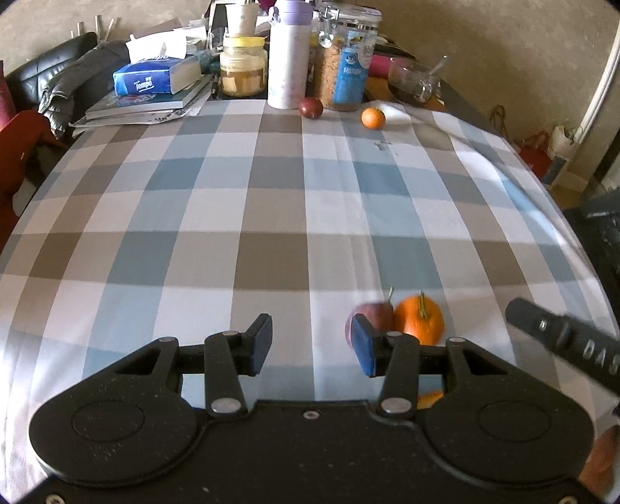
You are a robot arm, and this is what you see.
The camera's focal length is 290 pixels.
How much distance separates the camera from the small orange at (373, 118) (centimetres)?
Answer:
40.3 cm
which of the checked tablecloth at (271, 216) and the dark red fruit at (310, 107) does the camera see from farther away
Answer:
The dark red fruit
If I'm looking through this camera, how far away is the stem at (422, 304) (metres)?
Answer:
0.200 m
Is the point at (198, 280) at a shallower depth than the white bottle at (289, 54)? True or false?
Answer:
True
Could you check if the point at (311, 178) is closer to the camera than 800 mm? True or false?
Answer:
True
